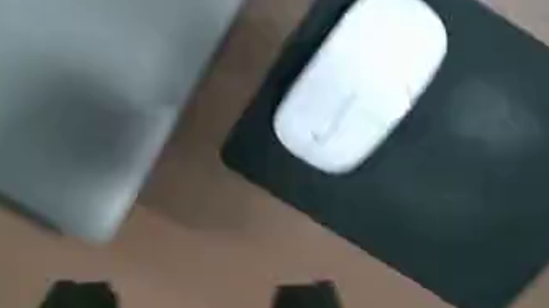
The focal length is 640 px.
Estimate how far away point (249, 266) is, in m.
0.41
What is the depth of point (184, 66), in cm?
31.4
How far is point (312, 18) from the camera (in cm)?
35.8
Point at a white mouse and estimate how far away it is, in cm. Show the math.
Pixel: (381, 56)
Edges: (303, 160), (422, 1)
Span in pixels = √((422 - 303)² + (160 - 1)²) = 199 px
Physical span ≈ 10.8 cm
Depth = focal length × physical span / span in pixels = 640 × 10.8 / 199 = 34.7 cm
